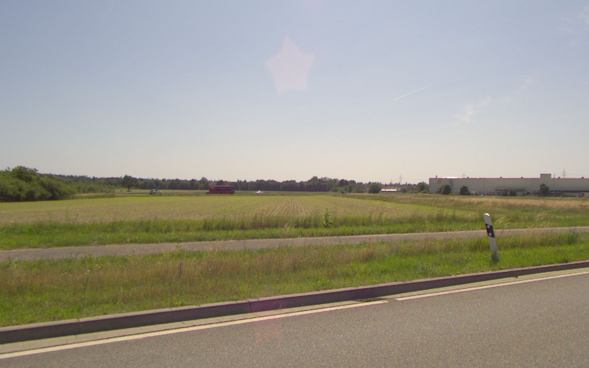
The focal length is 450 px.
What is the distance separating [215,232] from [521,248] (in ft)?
27.8

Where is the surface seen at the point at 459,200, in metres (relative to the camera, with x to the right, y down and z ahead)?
(18.40, 1.78, 49.55)

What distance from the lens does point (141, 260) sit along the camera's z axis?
30.0 feet

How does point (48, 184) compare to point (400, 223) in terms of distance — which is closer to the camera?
point (400, 223)

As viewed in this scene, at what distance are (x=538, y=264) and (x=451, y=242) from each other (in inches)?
81.4

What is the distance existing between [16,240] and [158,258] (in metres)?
4.55

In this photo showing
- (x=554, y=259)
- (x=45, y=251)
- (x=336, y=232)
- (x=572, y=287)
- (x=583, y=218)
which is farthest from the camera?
(x=583, y=218)

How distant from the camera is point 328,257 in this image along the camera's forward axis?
8.93 metres

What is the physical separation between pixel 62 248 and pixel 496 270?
9730 mm

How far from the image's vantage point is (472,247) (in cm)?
1093

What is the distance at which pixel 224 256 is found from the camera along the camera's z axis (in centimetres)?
996

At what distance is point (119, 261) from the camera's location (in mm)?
9168

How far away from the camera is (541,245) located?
37.0ft

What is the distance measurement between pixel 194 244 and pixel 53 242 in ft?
11.3

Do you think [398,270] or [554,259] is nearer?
[398,270]

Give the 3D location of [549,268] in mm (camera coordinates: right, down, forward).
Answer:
(5184, 1650, 9031)

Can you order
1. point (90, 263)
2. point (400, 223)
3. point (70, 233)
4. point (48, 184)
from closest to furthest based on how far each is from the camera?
point (90, 263) → point (70, 233) → point (400, 223) → point (48, 184)

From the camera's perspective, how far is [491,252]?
9.24 metres

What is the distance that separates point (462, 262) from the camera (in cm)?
892

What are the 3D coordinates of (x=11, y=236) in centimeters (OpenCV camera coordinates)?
(-753, 133, 1192)

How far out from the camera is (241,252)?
34.2 feet

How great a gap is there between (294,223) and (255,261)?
7.86 m
